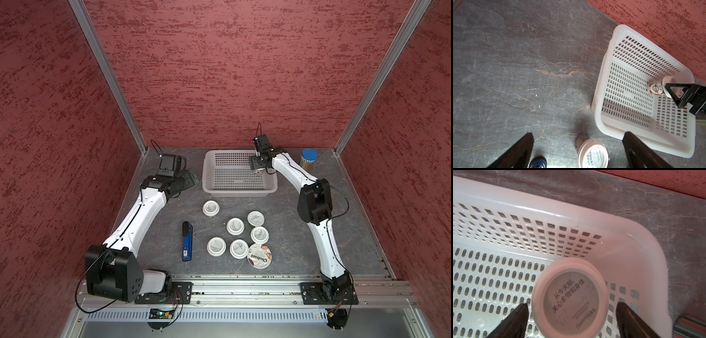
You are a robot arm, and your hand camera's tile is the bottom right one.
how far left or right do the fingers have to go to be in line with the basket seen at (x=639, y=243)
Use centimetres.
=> 5.4 centimetres to the right
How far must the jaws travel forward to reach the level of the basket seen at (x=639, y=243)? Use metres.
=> roughly 0.021 metres
